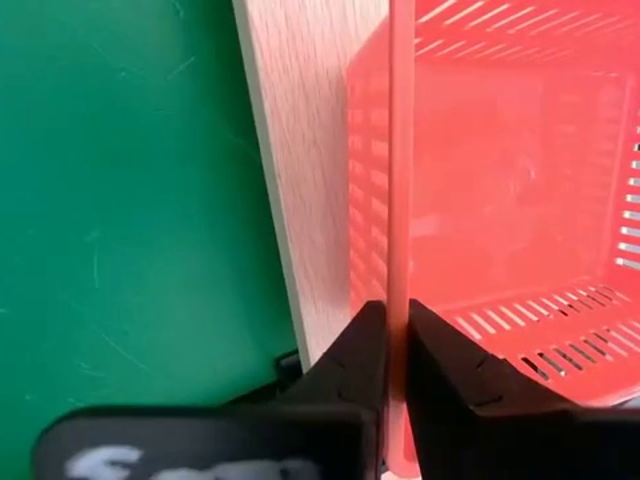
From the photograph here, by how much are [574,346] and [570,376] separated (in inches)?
0.85

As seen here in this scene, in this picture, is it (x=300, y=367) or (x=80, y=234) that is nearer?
(x=80, y=234)

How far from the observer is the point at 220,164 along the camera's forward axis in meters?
0.163

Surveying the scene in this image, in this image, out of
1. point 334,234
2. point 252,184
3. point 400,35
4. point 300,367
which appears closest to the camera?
point 400,35

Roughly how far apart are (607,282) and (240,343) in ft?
0.604

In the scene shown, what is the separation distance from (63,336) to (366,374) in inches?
5.14

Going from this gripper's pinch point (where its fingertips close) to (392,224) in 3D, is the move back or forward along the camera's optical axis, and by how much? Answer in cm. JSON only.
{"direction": "back", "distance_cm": 2.2}

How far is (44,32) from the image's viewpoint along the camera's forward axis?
0.130 m

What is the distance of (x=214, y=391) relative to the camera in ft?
0.611

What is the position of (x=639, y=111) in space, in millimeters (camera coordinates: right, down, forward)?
(149, -60, 192)

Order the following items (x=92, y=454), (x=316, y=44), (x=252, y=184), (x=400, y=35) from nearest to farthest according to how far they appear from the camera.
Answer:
1. (x=92, y=454)
2. (x=400, y=35)
3. (x=316, y=44)
4. (x=252, y=184)

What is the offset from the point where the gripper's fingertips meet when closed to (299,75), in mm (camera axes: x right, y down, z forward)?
(-23, -65, 13)

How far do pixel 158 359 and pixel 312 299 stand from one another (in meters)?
0.071

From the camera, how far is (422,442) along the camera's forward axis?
3.22 inches

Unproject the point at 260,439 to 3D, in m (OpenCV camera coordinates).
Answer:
(-0.005, 0.016, 0.036)

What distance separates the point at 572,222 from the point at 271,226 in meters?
0.143

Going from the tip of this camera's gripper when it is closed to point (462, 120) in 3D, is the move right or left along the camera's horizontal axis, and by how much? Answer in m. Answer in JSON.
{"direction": "right", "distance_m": 0.038}

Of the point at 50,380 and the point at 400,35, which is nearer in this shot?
the point at 400,35

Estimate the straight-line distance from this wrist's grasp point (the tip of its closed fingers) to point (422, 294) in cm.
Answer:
7.7

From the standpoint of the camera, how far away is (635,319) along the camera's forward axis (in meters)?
0.185

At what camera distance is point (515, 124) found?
176 millimetres

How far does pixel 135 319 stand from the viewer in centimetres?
16.4

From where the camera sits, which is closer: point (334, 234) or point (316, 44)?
point (316, 44)

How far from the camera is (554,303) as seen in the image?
0.196 meters

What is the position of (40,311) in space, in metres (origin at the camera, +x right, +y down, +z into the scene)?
(-0.093, 0.024, 0.149)

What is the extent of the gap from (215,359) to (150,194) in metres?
0.073

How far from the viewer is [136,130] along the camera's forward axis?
14.7 centimetres
